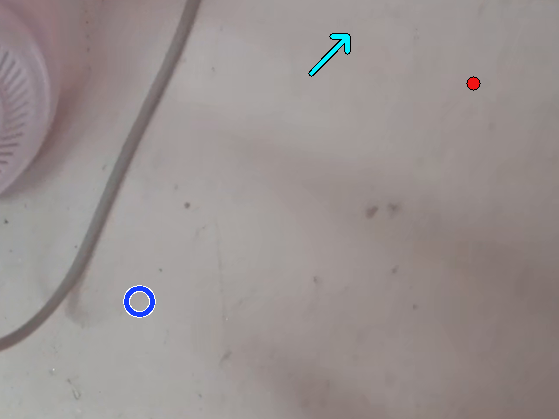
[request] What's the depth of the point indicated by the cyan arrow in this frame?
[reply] Roughly 192mm
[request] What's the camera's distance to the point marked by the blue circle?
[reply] Roughly 182mm
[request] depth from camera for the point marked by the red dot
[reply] Roughly 181mm
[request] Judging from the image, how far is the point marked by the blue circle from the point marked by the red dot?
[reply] Roughly 107mm
